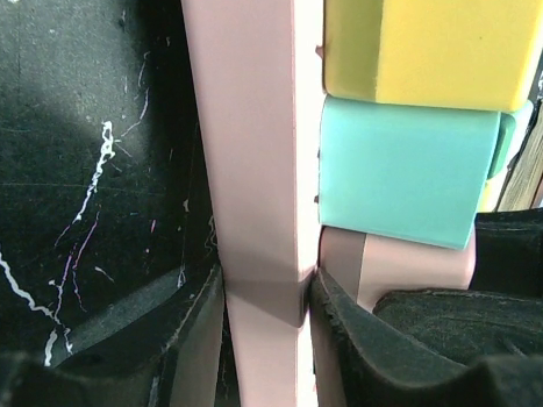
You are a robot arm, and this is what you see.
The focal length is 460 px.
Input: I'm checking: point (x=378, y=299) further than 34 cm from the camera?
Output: No.
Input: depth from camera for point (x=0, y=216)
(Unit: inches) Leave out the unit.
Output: 4.1
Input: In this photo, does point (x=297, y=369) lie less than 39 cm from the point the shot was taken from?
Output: Yes.
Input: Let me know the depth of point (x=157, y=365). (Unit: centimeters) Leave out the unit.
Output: 7.0
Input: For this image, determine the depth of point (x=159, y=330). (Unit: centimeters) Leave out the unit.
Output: 9.0
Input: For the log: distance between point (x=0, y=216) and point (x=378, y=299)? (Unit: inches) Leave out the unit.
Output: 4.2
